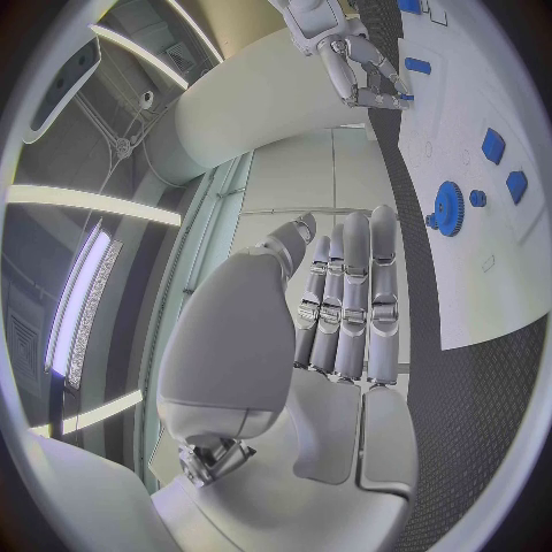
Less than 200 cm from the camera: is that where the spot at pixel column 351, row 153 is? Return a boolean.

true

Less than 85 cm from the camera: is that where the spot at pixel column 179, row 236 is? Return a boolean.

false

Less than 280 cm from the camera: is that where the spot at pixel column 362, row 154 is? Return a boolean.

true

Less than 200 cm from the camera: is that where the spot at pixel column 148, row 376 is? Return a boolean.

true

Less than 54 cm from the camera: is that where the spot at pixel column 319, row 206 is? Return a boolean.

false

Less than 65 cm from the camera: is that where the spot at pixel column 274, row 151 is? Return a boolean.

false

